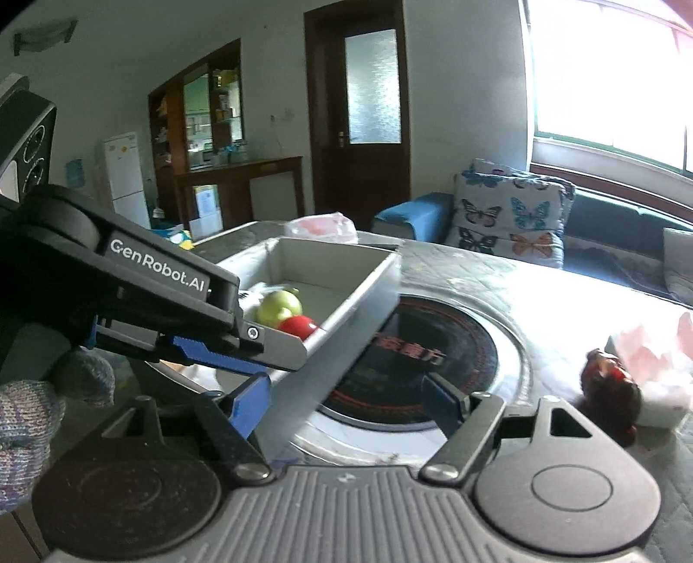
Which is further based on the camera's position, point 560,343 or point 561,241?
point 561,241

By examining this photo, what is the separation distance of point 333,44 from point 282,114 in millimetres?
772

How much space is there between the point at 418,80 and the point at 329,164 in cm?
106.7

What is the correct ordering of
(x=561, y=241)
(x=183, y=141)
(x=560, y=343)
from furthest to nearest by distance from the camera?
(x=183, y=141), (x=561, y=241), (x=560, y=343)

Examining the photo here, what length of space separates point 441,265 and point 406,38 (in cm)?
201.9

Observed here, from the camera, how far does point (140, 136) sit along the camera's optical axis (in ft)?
10.812

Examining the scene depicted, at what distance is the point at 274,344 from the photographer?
5.40 inches

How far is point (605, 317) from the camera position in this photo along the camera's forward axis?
0.345 meters

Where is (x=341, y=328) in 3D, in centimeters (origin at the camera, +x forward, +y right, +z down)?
(26.1, -0.4, 2.1)

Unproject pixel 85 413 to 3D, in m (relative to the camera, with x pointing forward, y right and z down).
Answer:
(0.227, -0.260, 0.112)

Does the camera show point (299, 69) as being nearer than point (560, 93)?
No

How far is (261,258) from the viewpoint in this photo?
0.432m

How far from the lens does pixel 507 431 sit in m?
0.081

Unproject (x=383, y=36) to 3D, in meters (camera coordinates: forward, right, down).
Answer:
(1.868, 0.291, -2.060)

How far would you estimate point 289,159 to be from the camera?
2393 mm

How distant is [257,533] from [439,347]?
0.309 metres

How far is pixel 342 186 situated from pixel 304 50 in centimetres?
125.6

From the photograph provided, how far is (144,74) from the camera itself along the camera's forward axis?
299.5 centimetres

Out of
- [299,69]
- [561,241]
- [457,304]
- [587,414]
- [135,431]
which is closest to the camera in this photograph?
[135,431]

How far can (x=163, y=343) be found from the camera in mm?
142

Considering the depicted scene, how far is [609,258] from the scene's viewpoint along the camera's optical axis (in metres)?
1.285

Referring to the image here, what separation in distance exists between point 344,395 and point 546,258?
4.626 feet

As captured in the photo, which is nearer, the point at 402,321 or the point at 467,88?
the point at 402,321
